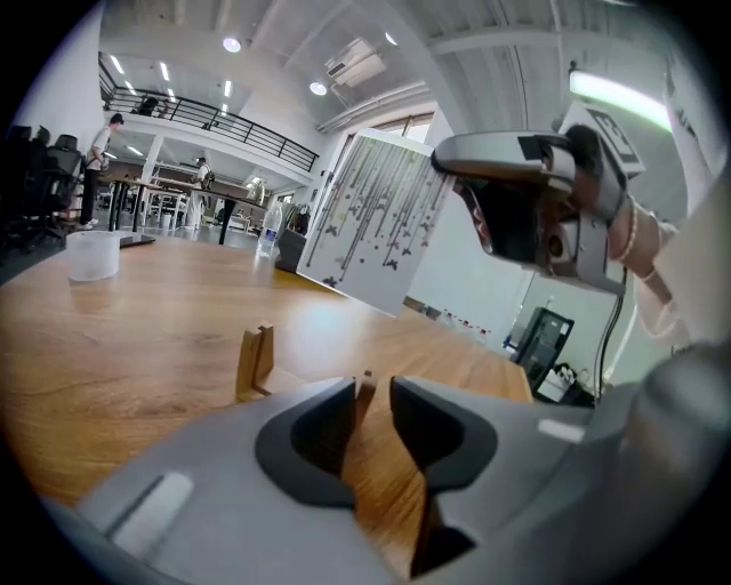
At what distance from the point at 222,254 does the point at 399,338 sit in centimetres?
59.2

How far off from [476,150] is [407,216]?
0.070m

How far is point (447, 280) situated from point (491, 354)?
2.235 metres

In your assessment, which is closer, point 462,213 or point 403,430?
point 403,430

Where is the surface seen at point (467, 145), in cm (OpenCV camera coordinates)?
(6.9, -10.2, 8.9)

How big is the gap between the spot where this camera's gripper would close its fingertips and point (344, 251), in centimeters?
8.9

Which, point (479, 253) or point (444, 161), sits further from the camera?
point (479, 253)

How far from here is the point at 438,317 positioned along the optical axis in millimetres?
2507

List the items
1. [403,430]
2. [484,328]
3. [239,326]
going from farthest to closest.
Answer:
[484,328], [239,326], [403,430]

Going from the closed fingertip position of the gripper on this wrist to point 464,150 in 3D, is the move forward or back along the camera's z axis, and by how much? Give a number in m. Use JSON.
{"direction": "back", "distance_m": 0.019}

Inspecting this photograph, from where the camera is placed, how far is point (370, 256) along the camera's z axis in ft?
0.412

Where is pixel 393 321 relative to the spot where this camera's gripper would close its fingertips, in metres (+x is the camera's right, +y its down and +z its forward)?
(0.055, 0.022, 0.322)

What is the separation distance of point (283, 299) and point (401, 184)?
0.299 m

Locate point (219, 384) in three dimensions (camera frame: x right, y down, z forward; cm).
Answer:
(-12.8, 8.0, 11.1)

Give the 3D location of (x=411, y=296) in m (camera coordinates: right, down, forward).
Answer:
(0.715, 0.076, 2.814)

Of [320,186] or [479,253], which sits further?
[320,186]

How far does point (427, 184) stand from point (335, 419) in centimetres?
16.9

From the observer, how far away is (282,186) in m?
5.513

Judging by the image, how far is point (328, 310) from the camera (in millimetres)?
357

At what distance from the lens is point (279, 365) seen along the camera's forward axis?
165 mm

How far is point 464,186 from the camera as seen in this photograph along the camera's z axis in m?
0.126

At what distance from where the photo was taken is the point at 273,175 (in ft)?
15.281

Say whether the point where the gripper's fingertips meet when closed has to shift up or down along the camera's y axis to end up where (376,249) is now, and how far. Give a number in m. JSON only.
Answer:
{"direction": "up", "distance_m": 0.085}

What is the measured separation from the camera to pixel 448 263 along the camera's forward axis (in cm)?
245.5

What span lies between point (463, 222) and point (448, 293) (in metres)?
1.103

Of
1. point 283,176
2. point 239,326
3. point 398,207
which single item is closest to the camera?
point 398,207

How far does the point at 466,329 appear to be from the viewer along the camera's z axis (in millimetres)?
2263
